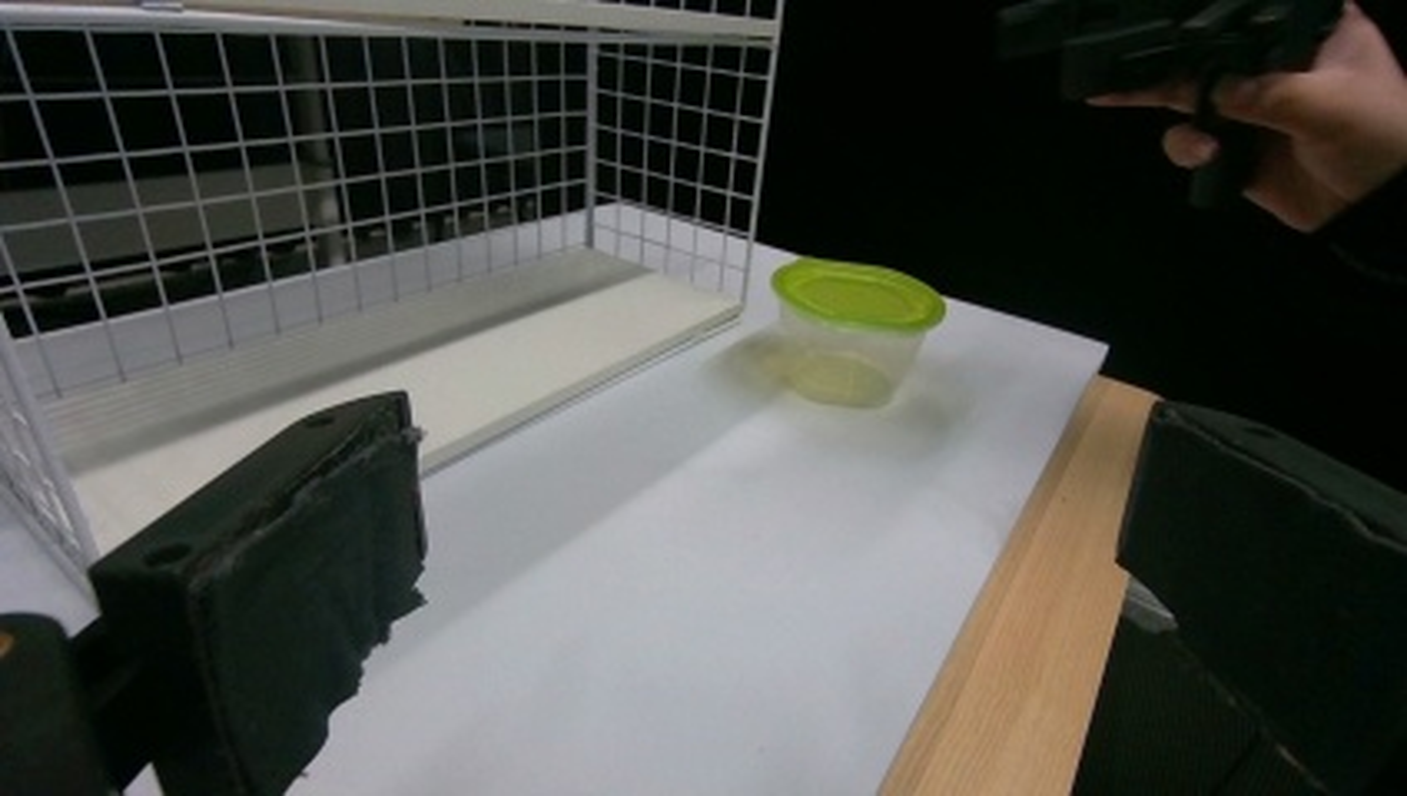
### I'm curious how wide the tub is.
8.1 centimeters or so.

### Can you tell how far the tub is from the camera?
Maybe 39.2 centimeters.

